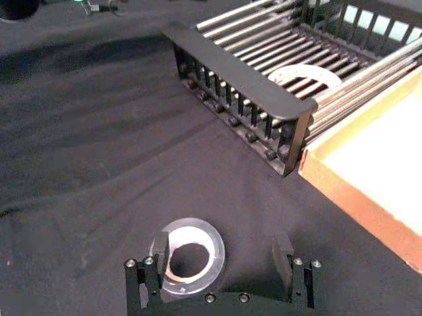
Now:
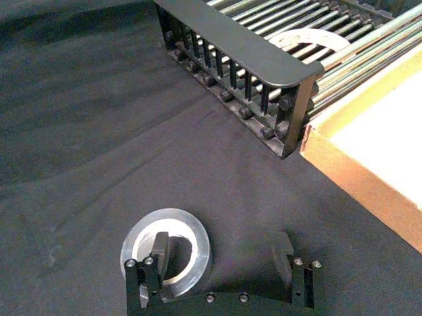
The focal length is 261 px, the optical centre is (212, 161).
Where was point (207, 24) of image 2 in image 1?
[221, 65]
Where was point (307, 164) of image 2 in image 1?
[304, 182]
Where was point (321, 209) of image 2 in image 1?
[317, 219]
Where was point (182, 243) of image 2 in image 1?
[199, 248]
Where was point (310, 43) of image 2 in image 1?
[306, 77]
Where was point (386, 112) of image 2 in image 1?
[371, 138]
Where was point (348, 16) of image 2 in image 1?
[337, 54]
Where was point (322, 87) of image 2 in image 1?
[316, 117]
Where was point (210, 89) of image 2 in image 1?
[219, 115]
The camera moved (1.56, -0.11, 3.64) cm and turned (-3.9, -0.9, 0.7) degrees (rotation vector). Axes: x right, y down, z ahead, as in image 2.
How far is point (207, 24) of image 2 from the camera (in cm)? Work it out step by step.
Match in image 1: (221, 65)
Lens distortion: small
Without the rotation = (221, 65) rotated by (3.9, 0.9, -0.7) degrees = (224, 44)
Shift in y = 44 - 24 = 20 px
Pixels from centre = 44 - 161 = -117 px
Depth = (focal length * move down - pixels from centre * move ahead) / shift = (261 * (-0.11) - (-117) * 3.64) / 20 = (-28.71 - (-425.88)) / 20 = 397.17 / 20 = 19.9 cm
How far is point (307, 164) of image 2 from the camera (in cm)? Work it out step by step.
Match in image 1: (304, 182)
Lens distortion: small
Without the rotation = (304, 182) rotated by (3.9, 0.9, -0.7) degrees = (308, 163)
Shift in x = 308 - 307 = 1 px, too small to triangulate
Depth: about 22.1 cm
